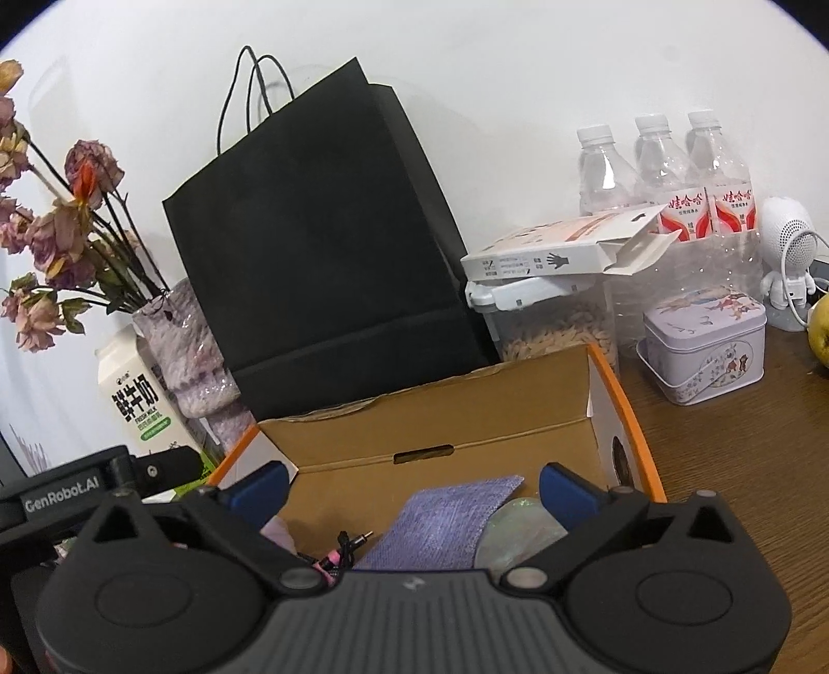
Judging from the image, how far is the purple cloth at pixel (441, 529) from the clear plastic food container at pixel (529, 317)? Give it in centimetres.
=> 16.8
